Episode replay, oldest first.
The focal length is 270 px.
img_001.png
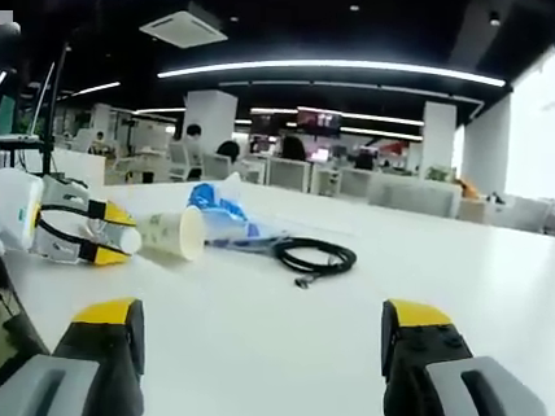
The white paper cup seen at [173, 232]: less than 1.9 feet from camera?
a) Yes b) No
a
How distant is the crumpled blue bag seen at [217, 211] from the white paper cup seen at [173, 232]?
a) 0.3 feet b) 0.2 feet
a
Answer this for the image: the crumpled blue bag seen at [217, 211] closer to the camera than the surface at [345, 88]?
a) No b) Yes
b
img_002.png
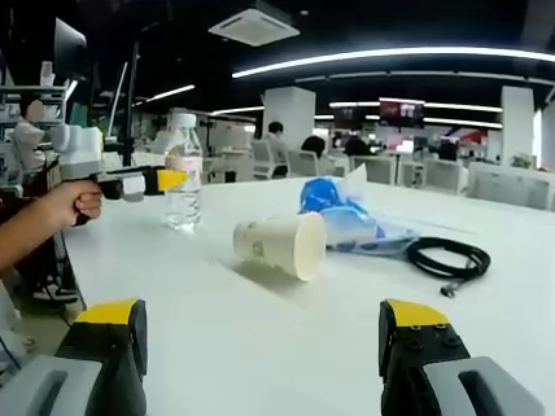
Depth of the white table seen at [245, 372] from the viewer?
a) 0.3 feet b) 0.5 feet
b
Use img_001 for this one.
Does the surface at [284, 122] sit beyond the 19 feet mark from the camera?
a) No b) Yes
a
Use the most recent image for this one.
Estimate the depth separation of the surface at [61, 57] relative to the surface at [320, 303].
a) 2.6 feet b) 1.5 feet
a
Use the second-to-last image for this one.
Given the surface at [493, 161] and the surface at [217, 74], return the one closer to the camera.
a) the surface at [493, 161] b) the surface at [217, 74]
a
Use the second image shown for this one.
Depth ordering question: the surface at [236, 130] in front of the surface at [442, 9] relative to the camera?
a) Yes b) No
b
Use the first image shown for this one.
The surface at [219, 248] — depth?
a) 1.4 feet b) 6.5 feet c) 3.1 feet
a
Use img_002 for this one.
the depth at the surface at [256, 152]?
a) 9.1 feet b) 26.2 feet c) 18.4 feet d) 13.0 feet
d
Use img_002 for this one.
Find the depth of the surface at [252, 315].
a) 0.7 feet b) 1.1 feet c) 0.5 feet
a
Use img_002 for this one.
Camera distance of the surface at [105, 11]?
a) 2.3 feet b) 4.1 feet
a
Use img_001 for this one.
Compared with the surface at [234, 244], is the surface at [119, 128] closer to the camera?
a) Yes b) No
b
